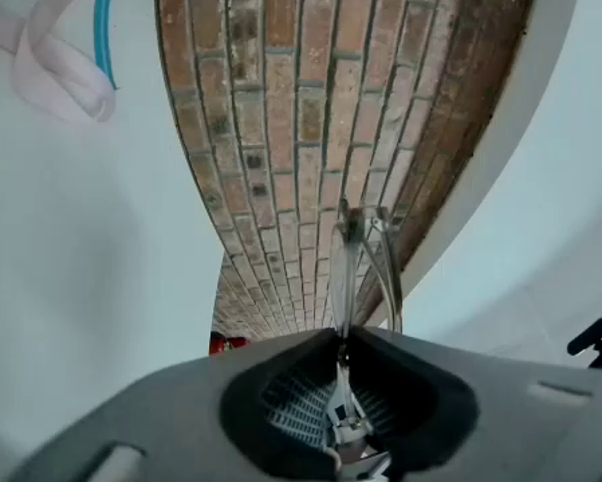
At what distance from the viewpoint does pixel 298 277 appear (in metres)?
0.83

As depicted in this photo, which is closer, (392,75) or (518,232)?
(392,75)

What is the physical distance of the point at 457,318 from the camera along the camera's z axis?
0.99 meters

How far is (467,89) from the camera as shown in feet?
0.93

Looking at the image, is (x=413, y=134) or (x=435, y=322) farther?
(x=435, y=322)

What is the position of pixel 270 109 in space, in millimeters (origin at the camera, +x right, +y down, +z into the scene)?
(-67, -247, 348)

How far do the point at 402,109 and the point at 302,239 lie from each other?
460 millimetres

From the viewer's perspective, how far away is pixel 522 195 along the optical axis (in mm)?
327

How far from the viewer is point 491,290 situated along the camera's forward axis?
0.78 meters

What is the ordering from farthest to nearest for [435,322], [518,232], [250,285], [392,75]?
[435,322] > [250,285] > [518,232] > [392,75]

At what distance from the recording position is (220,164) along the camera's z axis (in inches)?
17.00

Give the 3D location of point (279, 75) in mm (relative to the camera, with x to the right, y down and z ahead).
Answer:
(-50, -289, 301)

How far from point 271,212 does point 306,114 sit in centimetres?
27.1

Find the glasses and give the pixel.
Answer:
(349, 274)

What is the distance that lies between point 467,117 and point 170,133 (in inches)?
25.74

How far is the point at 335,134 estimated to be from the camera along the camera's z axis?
39.2cm

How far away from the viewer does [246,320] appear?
116.2 centimetres

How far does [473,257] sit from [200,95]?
35.22 inches
